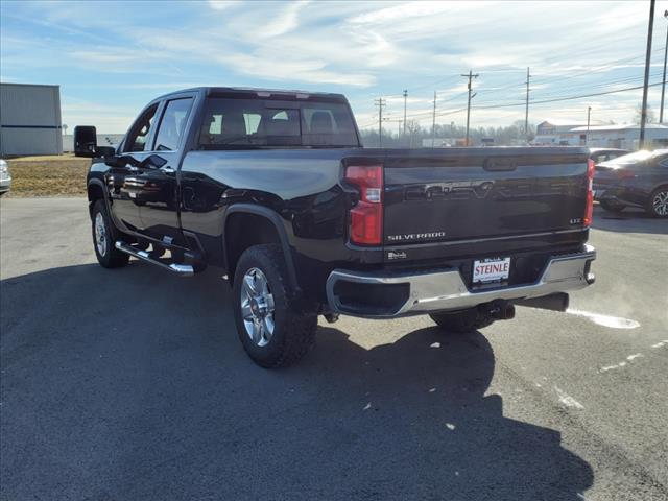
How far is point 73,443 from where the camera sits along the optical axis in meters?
3.35

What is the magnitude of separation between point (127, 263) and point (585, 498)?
667cm

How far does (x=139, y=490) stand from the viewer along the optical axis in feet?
9.48

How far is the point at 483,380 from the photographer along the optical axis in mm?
4113

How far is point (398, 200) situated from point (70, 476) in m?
2.25

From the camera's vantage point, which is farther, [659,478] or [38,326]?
[38,326]

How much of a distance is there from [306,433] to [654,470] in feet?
5.97

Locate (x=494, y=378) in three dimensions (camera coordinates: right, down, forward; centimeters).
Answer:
(112, 90, 416)

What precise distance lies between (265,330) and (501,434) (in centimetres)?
180

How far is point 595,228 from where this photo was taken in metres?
11.2

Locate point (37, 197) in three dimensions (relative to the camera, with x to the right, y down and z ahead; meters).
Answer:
(-9.58, -1.70, 19.14)

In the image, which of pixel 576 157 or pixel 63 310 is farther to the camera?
pixel 63 310

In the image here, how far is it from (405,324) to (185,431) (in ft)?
8.10

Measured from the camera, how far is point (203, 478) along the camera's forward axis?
2.97 m

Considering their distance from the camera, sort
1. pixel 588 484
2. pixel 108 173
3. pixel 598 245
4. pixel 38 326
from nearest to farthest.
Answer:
pixel 588 484 < pixel 38 326 < pixel 108 173 < pixel 598 245

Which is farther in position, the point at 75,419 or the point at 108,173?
the point at 108,173

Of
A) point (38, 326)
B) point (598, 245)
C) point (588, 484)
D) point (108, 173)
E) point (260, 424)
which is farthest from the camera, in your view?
point (598, 245)

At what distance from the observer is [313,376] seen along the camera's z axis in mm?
4227

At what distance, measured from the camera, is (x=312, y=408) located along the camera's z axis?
3721 millimetres

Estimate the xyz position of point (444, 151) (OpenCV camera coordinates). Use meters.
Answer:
(0.64, -0.57, 3.45)

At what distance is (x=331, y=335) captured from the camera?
5.10 metres

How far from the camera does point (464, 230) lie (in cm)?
362

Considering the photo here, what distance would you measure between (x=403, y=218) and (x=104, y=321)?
3453mm
